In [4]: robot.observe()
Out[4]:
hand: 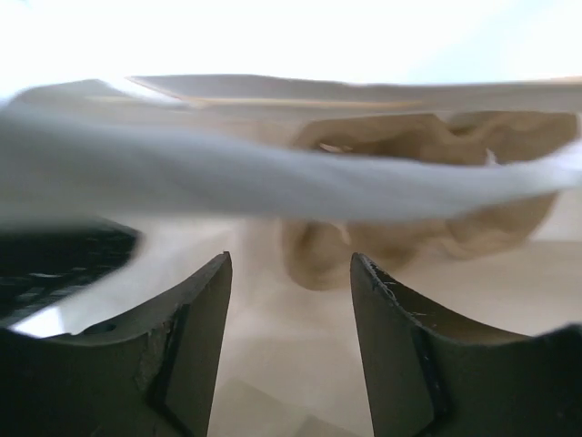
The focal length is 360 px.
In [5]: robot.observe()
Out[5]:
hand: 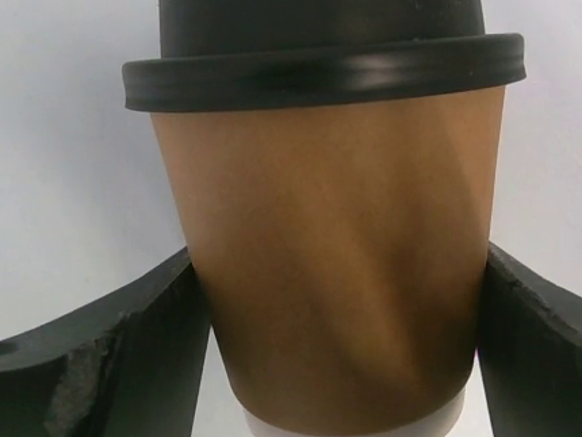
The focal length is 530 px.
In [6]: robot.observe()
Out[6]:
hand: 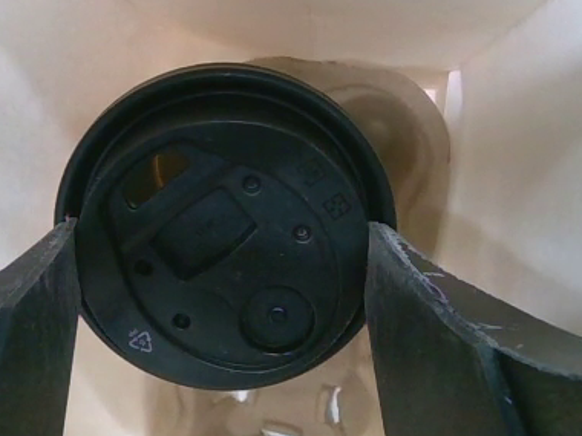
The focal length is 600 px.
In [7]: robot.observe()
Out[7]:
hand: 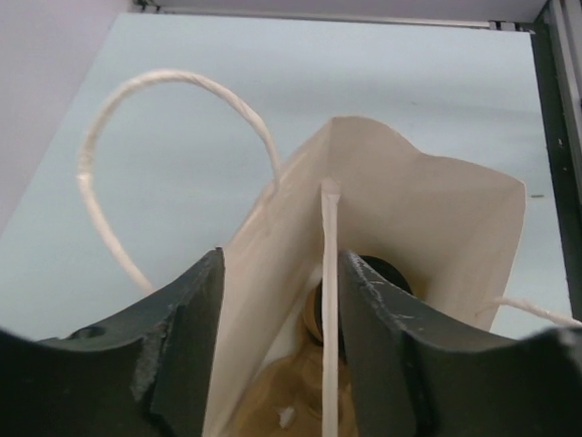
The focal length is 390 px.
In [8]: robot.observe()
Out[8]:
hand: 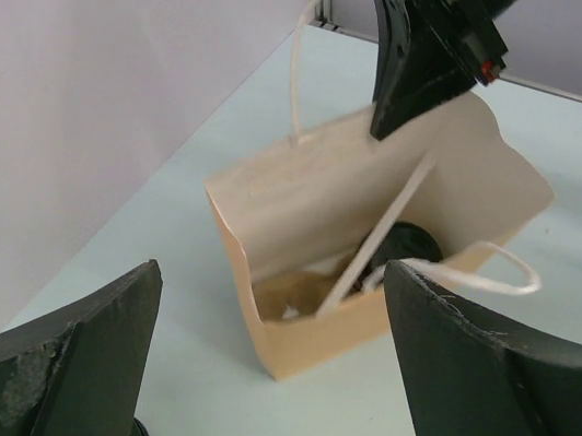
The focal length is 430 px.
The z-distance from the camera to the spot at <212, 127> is 0.722 m.
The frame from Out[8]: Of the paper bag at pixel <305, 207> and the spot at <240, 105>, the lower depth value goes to the paper bag at pixel <305, 207>.
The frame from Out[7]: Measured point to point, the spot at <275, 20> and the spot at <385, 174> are 0.533 m apart.
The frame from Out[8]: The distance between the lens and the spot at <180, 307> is 0.540 m.
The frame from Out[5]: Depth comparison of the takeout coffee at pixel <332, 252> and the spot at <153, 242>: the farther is the spot at <153, 242>.
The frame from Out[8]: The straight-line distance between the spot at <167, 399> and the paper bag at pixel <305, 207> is 0.283 m.
